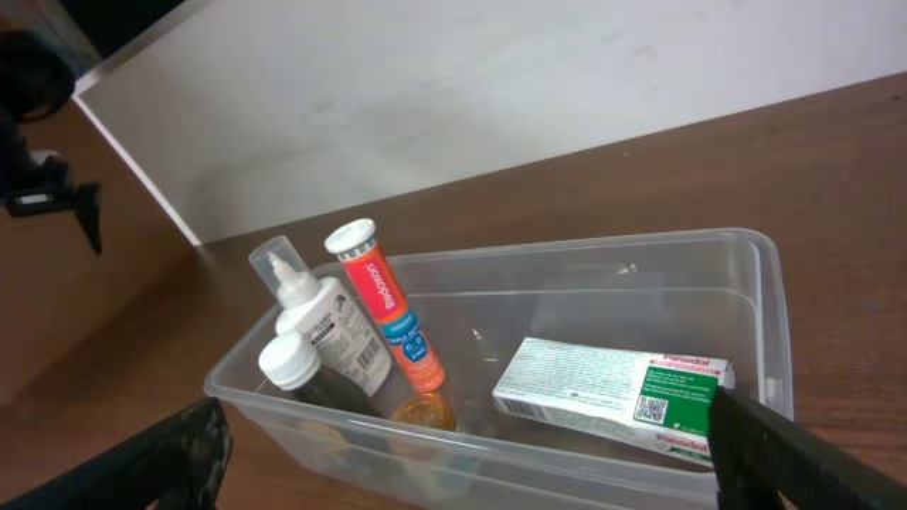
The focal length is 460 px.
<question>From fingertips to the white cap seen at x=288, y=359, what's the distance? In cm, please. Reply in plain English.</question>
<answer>Measured at the fingertips, my distance to the white cap seen at x=288, y=359 is 18.8 centimeters.</answer>
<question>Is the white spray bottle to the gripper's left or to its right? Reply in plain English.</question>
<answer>The lateral correction needed for the white spray bottle is to the left.</answer>
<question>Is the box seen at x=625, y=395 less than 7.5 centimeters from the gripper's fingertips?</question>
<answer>No.</answer>
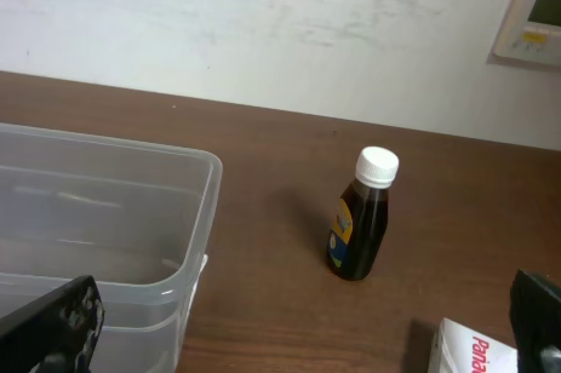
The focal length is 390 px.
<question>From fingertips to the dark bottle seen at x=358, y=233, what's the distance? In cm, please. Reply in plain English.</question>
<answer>Measured at the fingertips, my distance to the dark bottle seen at x=358, y=233 is 22.6 centimeters.</answer>
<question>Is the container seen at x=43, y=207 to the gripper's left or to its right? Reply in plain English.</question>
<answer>The lateral correction needed for the container seen at x=43, y=207 is to the left.</answer>
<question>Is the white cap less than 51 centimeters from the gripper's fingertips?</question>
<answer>Yes.</answer>
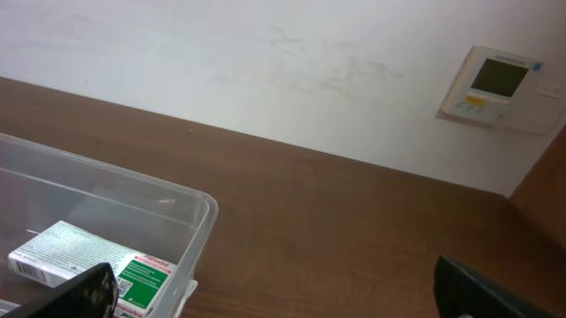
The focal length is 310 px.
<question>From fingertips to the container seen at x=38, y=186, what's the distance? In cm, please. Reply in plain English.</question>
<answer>Measured at the fingertips, my distance to the container seen at x=38, y=186 is 27.6 centimeters.</answer>
